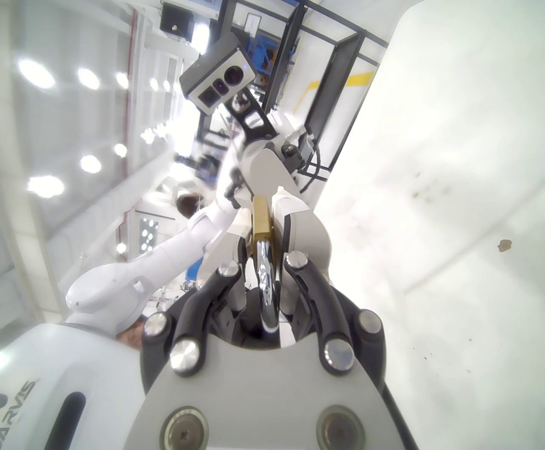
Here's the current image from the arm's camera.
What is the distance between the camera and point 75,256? 3.71 m
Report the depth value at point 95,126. 3.52 m
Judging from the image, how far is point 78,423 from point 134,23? 5.74 m
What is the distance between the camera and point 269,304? 0.10 m
